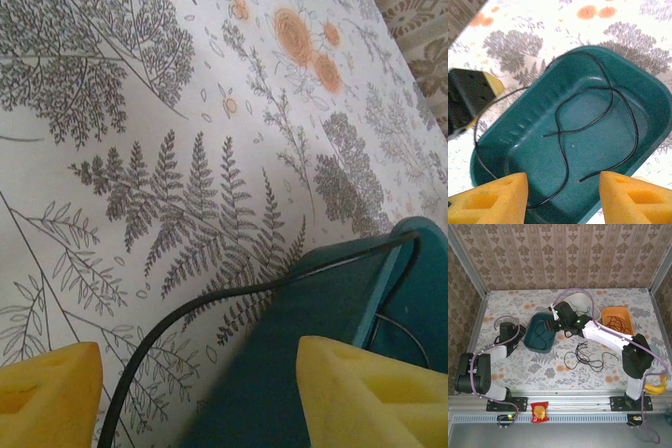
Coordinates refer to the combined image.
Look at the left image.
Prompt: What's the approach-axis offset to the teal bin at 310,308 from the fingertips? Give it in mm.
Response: 54 millimetres

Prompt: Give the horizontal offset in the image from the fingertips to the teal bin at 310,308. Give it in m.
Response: 0.049 metres to the right

